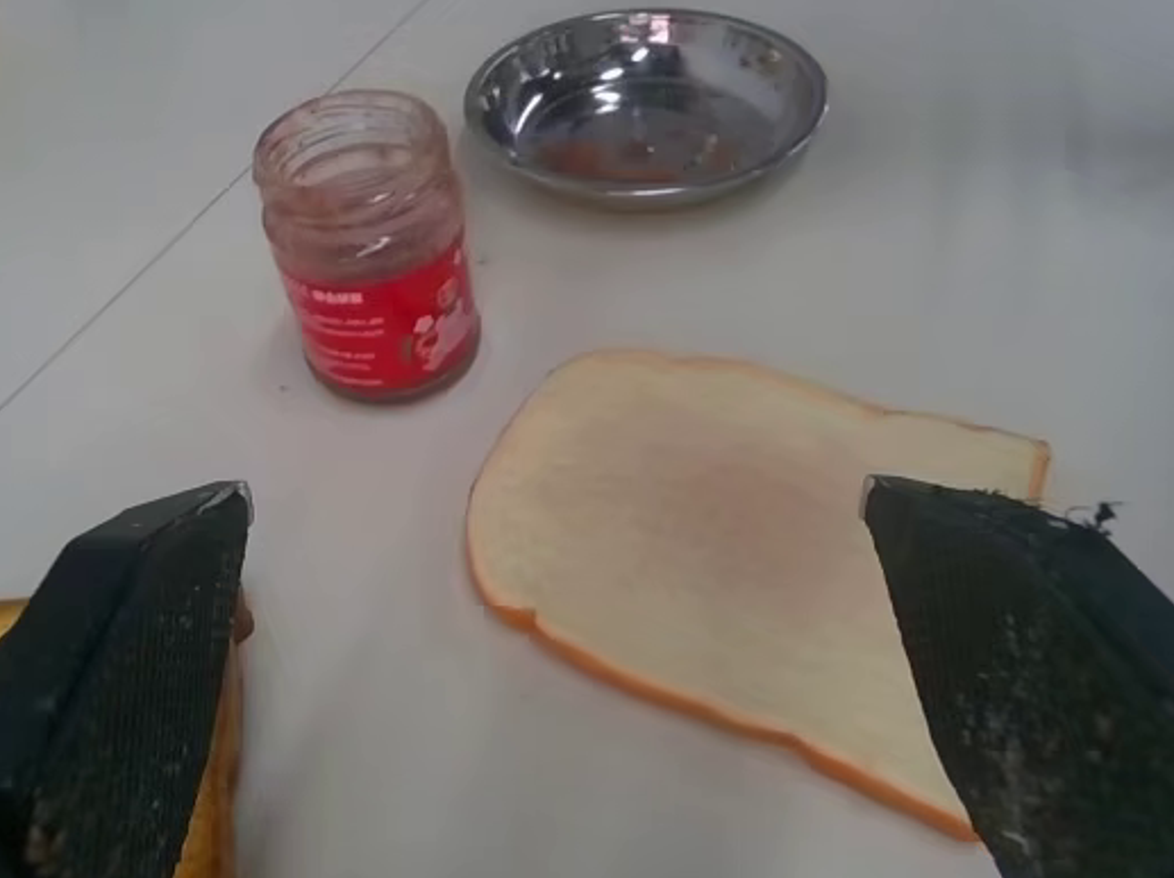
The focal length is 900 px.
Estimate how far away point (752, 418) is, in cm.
24.8
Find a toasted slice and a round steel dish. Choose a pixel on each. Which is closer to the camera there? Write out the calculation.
Toasted slice: at (661, 504), depth: about 23.1 cm
Round steel dish: at (636, 107), depth: about 37.7 cm
Depths: 23.1 < 37.7
Closer: toasted slice
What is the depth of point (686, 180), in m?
0.341
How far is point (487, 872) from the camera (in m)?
0.185
